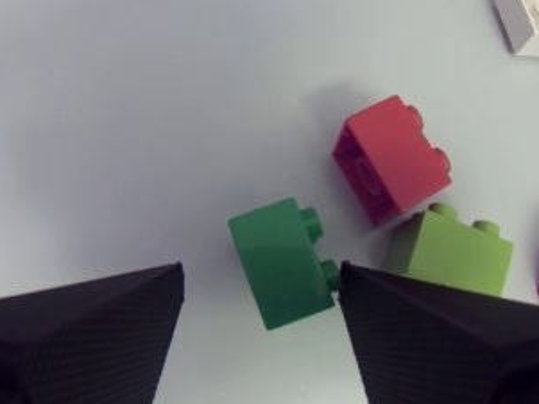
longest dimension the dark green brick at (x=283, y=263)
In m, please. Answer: 0.034 metres.
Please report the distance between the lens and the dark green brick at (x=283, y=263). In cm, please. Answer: 11.5 centimetres.
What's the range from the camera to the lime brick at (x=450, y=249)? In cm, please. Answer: 10.3 centimetres.
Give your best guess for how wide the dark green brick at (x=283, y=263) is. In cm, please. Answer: 2.1 centimetres.
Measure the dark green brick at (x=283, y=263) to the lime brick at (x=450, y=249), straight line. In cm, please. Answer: 4.8 centimetres.
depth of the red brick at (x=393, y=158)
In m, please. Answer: 0.111 metres.
